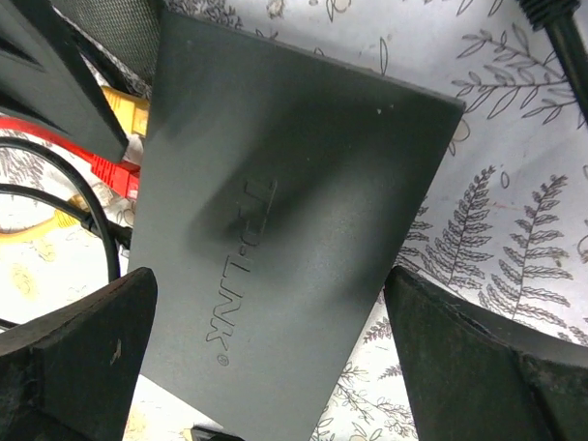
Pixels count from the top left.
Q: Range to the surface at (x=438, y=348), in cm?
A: 10.3 cm.
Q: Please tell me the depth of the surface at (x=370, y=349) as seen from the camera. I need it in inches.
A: Somewhere near 6.9 in.
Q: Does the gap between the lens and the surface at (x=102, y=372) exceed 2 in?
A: Yes
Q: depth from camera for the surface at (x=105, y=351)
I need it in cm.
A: Maybe 10.3 cm.
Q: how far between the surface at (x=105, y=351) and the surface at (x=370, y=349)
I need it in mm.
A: About 109 mm, straight-line.
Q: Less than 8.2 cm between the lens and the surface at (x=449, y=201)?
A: No
